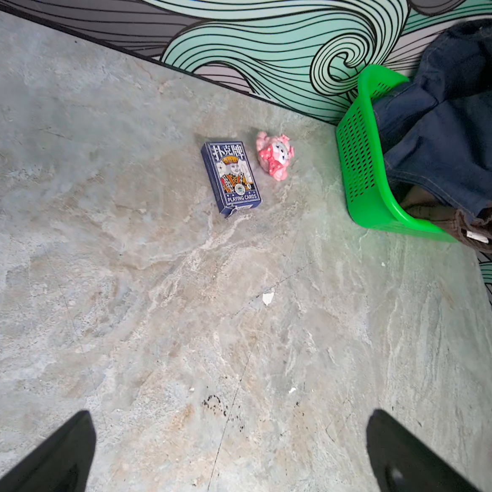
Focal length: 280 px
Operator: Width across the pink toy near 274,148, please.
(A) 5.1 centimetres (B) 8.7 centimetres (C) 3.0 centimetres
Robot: A
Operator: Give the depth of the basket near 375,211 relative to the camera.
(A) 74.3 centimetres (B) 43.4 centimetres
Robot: B
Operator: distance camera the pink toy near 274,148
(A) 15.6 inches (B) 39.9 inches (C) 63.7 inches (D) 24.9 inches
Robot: A
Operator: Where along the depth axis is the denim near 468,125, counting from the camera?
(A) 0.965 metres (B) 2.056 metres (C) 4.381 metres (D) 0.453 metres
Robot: D
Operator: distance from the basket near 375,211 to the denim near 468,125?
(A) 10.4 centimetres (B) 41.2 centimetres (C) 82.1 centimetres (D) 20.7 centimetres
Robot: D
